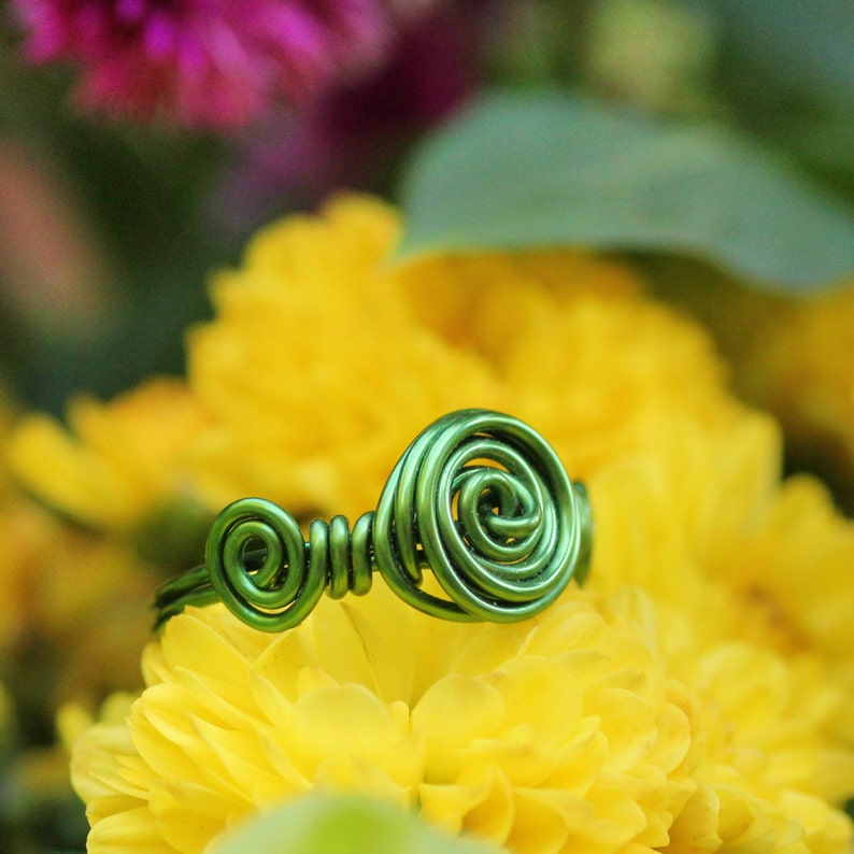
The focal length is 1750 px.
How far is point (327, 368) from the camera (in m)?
0.107
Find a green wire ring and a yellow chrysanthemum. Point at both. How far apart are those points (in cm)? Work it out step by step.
Green wire ring: pixel (413, 528), depth ≈ 8.3 cm
Yellow chrysanthemum: pixel (421, 357), depth ≈ 10.5 cm
Difference across the image ≈ 0.9 cm
Depth difference = 10.5 - 8.3 = 2.2 cm
Distance = √(difference across the image² + depth difference²) = √(0.9² + 2.2²) = 2.4 cm
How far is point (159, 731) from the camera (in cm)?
7.9
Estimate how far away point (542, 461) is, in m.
0.087
